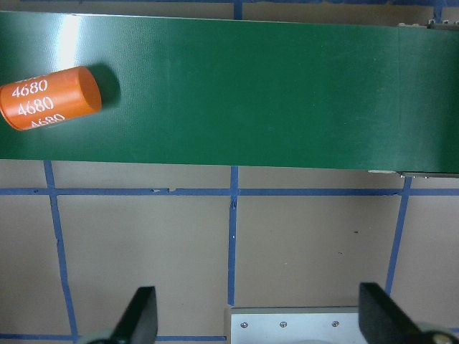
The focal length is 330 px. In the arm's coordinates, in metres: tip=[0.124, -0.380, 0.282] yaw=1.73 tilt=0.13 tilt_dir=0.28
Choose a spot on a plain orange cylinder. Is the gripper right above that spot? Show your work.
Plain orange cylinder: pixel (58, 97)
Going straight down, the gripper lands at: (236, 163)
Error right in the image ~ -0.168 m
Error up in the image ~ 0.092 m
Image right, in the arm's axes = (cos(yaw), sin(yaw)) = (cos(1.73), sin(1.73)) = (-0.159, 0.987)
Image up, in the arm's axes = (-sin(yaw), cos(yaw)) = (-0.987, -0.159)
Move = error right * image right + error up * image up = -0.168 * (-0.159, 0.987) + 0.092 * (-0.987, -0.159) = (-0.064, -0.180) m
Goal = tip + move = (0.124, -0.380) + (-0.064, -0.180) = (0.060, -0.560) m
Distance to move = sqrt((-0.064)**2 + (-0.180)**2) = 0.191 m
Lined up (within 0.02 m)? 0.191 >= 0.02, so no
